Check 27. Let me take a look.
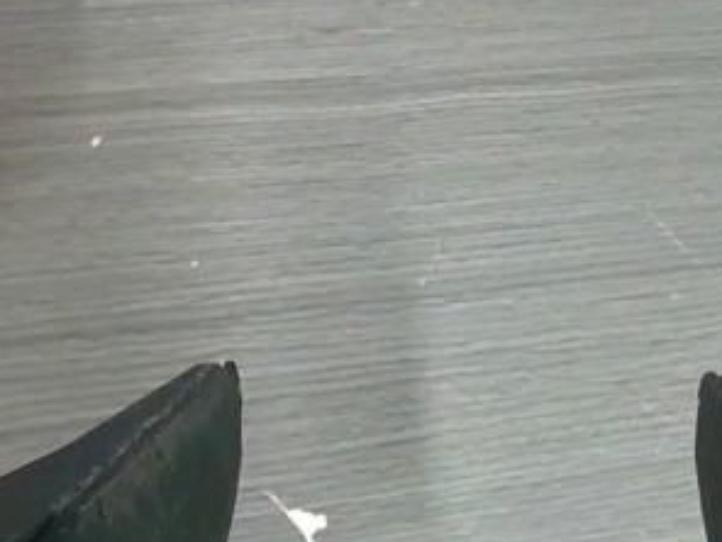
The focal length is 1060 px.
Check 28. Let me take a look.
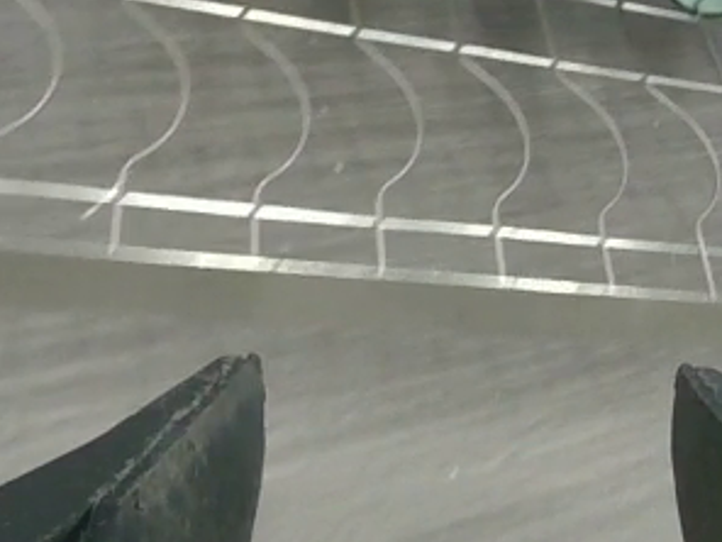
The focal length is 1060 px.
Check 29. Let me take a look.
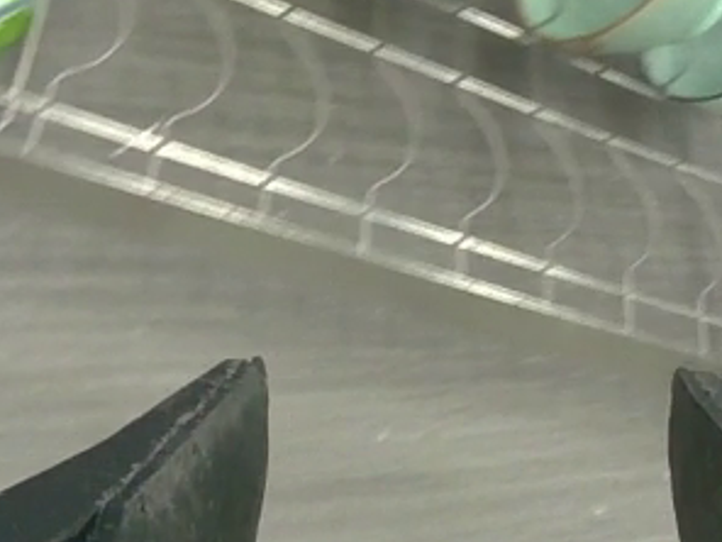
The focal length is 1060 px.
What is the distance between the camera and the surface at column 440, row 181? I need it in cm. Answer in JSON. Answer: {"result_cm": 46.9}
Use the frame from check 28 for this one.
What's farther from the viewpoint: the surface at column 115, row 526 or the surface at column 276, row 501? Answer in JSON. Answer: {"result": "surface at column 276, row 501"}
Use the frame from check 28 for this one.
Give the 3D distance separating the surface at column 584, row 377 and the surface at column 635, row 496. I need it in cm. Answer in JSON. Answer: {"result_cm": 4.6}
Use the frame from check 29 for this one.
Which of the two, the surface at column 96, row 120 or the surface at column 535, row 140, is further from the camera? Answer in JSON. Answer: {"result": "surface at column 535, row 140"}
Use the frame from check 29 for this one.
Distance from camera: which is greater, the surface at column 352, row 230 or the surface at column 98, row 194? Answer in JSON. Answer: {"result": "surface at column 352, row 230"}
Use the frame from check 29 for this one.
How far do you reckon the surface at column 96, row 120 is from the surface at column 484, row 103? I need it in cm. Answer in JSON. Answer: {"result_cm": 18.6}
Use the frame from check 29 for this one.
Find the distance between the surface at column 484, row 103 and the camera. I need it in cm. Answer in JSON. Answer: {"result_cm": 50.4}
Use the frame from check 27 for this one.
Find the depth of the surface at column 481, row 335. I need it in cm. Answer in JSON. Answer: {"result_cm": 32.2}
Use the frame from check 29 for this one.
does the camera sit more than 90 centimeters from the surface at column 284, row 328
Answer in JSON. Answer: {"result": false}
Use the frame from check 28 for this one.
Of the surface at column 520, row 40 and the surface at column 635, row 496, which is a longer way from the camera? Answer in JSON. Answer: {"result": "surface at column 520, row 40"}
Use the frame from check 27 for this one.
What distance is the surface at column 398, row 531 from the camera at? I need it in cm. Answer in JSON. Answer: {"result_cm": 31.5}
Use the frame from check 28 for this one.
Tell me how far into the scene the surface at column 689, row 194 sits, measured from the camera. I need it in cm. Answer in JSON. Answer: {"result_cm": 43.4}
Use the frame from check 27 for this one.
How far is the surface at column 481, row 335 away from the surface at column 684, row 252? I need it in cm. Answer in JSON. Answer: {"result_cm": 7.2}
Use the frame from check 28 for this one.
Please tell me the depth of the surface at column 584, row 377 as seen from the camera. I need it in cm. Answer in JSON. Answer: {"result_cm": 36.9}
